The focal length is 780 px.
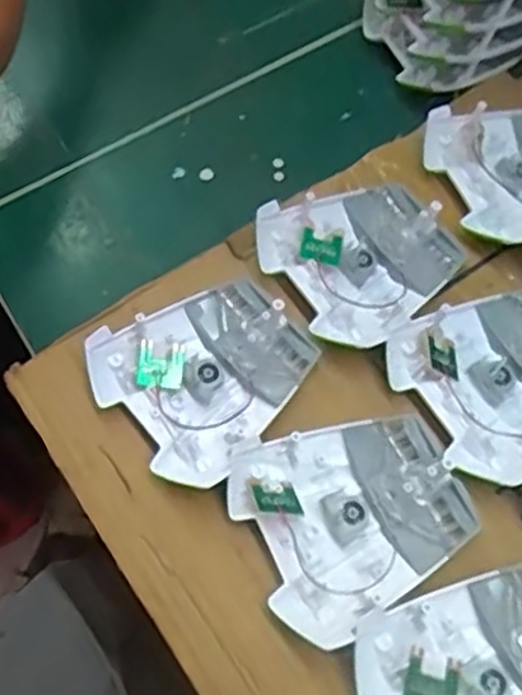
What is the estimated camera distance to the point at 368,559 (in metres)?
0.391

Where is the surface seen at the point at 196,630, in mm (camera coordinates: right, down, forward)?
(-31, 134, 376)

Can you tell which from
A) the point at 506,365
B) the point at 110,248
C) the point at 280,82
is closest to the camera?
the point at 506,365

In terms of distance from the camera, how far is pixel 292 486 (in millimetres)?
398

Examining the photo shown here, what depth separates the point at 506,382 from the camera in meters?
0.428

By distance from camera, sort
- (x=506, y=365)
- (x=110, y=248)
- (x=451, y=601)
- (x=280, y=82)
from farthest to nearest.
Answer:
(x=280, y=82) → (x=110, y=248) → (x=506, y=365) → (x=451, y=601)

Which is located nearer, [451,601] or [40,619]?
[451,601]

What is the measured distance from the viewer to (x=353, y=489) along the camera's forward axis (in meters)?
0.406

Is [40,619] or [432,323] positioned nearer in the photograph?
[432,323]

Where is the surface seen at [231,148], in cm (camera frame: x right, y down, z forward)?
(-2.0, -13.2, 50.6)

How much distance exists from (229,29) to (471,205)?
8.74 inches

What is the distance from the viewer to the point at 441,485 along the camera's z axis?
40.1 centimetres

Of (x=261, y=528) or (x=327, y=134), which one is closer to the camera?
(x=261, y=528)

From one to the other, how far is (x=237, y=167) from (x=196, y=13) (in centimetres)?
14.2

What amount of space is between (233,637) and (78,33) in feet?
1.396

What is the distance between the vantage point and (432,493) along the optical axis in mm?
400

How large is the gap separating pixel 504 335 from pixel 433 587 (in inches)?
5.66

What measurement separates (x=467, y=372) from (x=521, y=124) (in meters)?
0.179

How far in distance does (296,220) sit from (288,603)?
0.686ft

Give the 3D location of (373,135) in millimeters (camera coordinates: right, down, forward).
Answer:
(76, -143, 520)

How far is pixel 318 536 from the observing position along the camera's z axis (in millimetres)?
398

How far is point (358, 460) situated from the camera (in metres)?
0.409

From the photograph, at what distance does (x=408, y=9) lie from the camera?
20.33 inches
